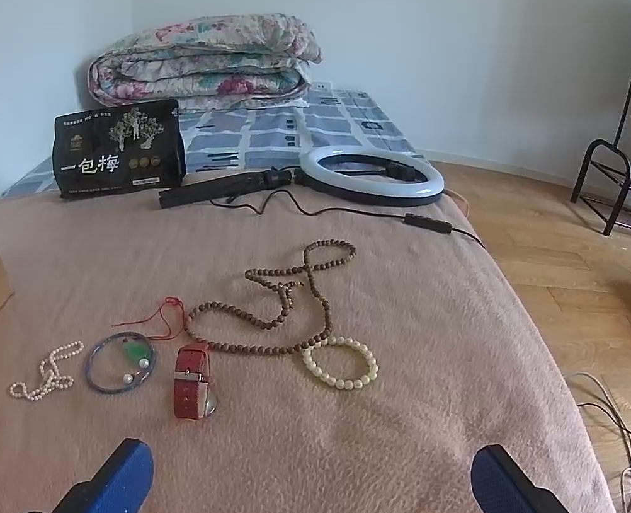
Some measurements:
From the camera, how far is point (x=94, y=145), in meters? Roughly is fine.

roughly 0.57 meters

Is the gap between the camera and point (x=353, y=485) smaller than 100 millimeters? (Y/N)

N

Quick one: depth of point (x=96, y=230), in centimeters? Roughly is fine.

roughly 51 centimeters

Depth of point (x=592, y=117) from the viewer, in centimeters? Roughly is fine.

roughly 162 centimeters

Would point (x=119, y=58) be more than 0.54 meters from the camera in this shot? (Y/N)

Y

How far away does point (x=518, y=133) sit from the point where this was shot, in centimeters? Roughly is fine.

roughly 173 centimeters

